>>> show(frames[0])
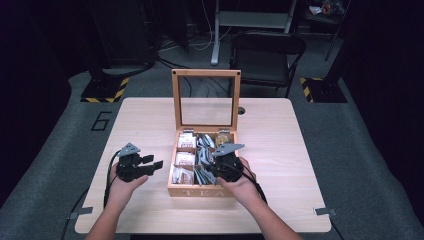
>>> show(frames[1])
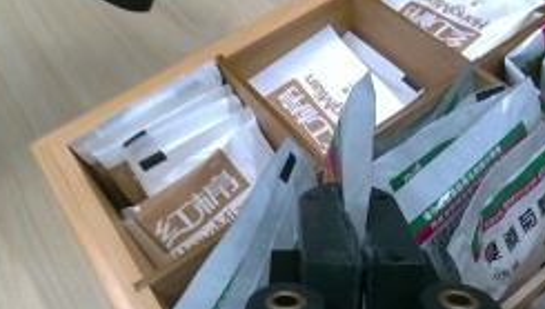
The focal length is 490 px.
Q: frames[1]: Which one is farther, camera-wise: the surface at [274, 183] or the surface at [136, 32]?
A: That would be the surface at [136, 32].
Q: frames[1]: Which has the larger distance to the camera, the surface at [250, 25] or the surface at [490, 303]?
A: My answer is the surface at [250, 25].
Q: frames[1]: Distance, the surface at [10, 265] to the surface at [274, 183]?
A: 17.3 centimeters
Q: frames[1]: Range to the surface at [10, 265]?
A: Approximately 24.4 centimeters.
